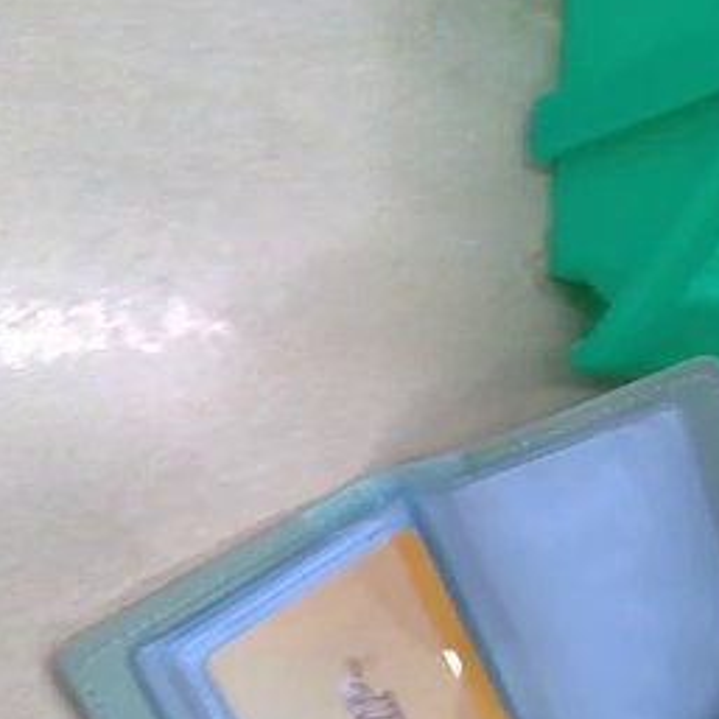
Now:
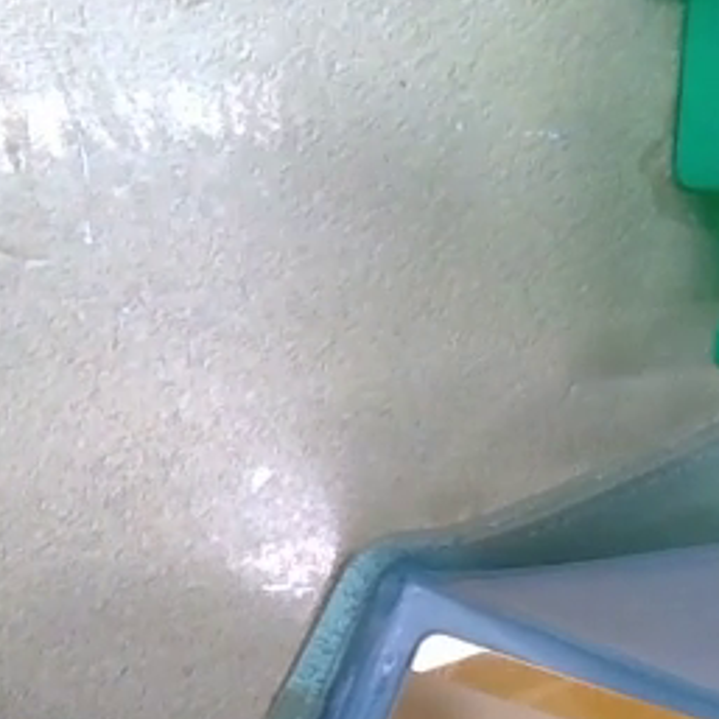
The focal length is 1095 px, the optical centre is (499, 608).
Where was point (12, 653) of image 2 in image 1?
[141, 526]
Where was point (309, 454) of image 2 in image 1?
[322, 424]
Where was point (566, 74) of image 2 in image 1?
[480, 211]
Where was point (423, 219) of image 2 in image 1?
[394, 289]
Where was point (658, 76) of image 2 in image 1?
[537, 216]
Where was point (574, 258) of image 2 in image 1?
[487, 320]
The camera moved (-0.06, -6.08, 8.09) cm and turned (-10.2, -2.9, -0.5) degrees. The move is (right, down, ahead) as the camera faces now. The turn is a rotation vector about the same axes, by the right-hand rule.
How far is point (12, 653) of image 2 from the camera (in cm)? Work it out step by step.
Match in image 1: (141, 526)
Lens distortion: small
Corrected for the turn = (141, 526) rotated by (10.2, 2.9, 0.5) degrees = (193, 325)
Shift in y = 325 - 653 = -328 px
Pixels from centre = 325 - 608 = -283 px
Depth = (focal length * move down - pixels from centre * move ahead) / shift = (1095 * (-6.08) - (-283) * 8.09) / (-328) = (-6657.6 - (-2289.47)) / (-328) = -4368.13 / (-328) = 13.3 cm
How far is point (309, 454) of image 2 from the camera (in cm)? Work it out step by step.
Match in image 1: (322, 424)
Lens distortion: small
Corrected for the turn = (322, 424) rotated by (10.2, 2.9, 0.5) degrees = (374, 216)
Shift in y = 216 - 454 = -238 px
Pixels from centre = 216 - 608 = -392 px
Depth = (focal length * move down - pixels from centre * move ahead) / shift = (1095 * (-6.08) - (-392) * 8.09) / (-238) = (-6657.6 - (-3171.28)) / (-238) = -3486.32 / (-238) = 14.6 cm
